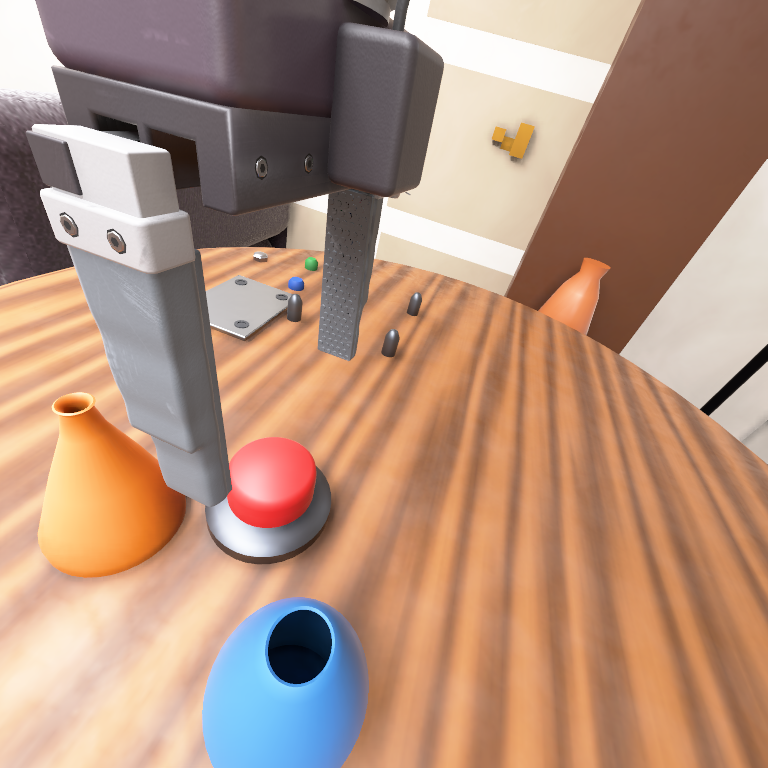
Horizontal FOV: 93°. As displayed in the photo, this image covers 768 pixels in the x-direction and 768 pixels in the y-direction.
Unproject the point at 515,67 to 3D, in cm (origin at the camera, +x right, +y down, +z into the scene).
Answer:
(44.4, -106.7, 121.9)

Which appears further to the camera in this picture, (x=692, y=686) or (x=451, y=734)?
(x=692, y=686)

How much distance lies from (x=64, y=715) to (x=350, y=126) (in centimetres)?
31.9

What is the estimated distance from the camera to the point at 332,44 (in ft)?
0.292

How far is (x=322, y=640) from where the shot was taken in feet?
0.745

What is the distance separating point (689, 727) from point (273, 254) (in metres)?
0.841

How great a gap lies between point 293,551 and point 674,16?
1.099m

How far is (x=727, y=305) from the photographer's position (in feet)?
4.833

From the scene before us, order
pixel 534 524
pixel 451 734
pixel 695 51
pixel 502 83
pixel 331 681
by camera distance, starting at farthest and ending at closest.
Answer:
pixel 502 83, pixel 695 51, pixel 534 524, pixel 451 734, pixel 331 681

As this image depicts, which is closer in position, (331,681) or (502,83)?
(331,681)

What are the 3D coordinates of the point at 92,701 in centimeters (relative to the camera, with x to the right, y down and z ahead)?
(-16.6, 18.0, 20.5)

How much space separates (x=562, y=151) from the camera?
1301mm

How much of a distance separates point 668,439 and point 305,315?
59.2 centimetres

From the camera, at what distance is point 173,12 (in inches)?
2.48

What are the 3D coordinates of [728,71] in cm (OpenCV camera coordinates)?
(66.2, -60.0, 69.4)

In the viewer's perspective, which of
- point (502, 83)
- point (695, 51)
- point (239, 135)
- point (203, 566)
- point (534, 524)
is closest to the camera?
point (239, 135)

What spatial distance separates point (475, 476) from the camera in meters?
0.401

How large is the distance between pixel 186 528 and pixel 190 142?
0.289 m

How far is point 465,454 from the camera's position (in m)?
0.424

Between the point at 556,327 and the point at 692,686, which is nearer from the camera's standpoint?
the point at 692,686

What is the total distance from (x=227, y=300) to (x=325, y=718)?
535 mm

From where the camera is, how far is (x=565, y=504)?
39.9cm

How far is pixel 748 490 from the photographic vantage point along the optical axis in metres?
0.493
